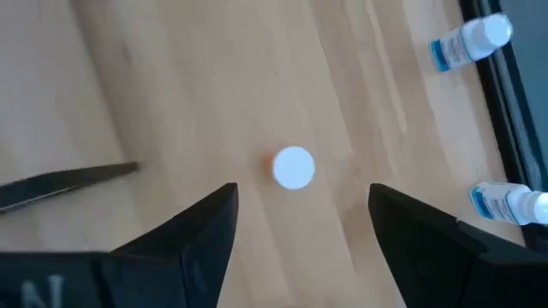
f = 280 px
How wide should I open the fingers to get around the orange medicine bottle in cm? Number only.
4.5
